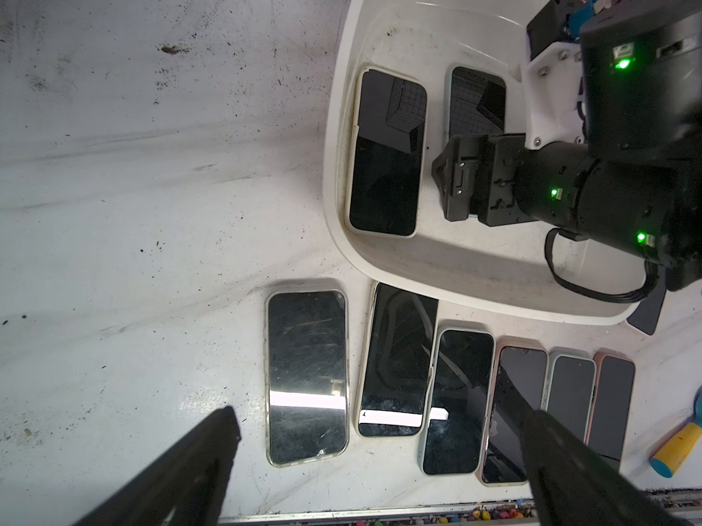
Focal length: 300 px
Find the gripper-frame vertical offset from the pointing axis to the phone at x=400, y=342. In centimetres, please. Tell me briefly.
It's 12.0 centimetres down.

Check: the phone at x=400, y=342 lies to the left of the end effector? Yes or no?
no

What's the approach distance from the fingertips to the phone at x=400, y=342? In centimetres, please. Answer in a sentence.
The forward distance from the fingertips along the tool axis to the phone at x=400, y=342 is 17.2 centimetres.

